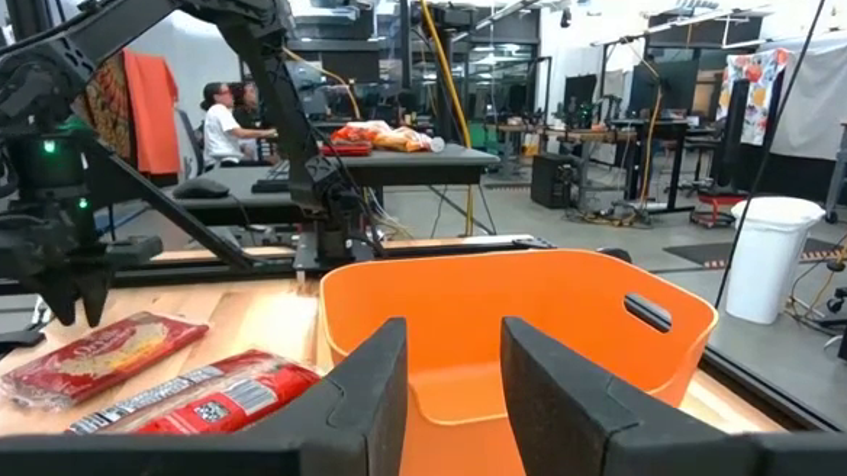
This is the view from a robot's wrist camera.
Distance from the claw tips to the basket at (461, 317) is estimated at 337 mm.
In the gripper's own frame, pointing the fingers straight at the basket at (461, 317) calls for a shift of 32 mm right and 156 mm down.
